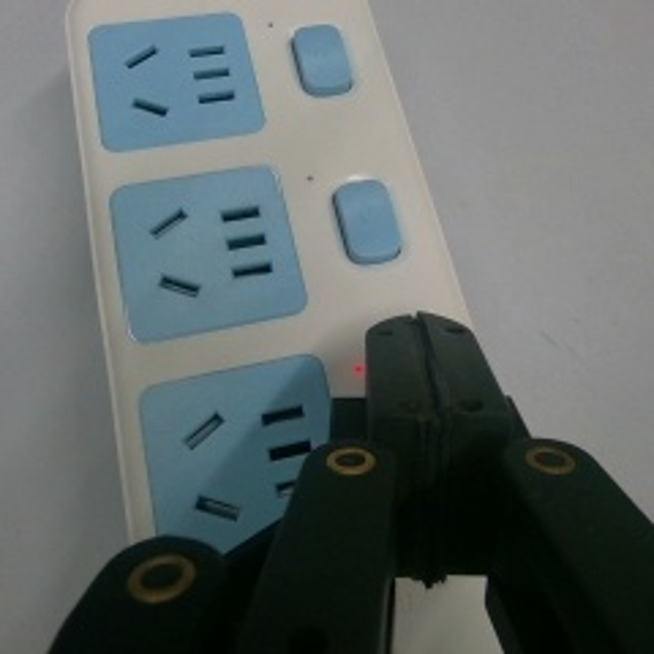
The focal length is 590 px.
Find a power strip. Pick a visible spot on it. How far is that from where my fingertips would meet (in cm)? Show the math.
Where the fingertips would meet: pixel (410, 366), depth: about 11.4 cm
Power strip: pixel (268, 246), depth: about 12.2 cm
Forward = object depth - fingertip depth = 12.2 - 11.4 = 0.8 cm
Right of the fingertips: about -2.8 cm
Down from the fingertips: about -2.4 cm
Distance = sqrt(forward^2 + right^2 + down^2) = sqrt(0.8^2 + (-2.8)^2 + (-2.4)^2) = 3.8 cm
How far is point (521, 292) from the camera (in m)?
0.16
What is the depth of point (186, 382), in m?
0.11
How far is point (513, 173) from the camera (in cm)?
16.8
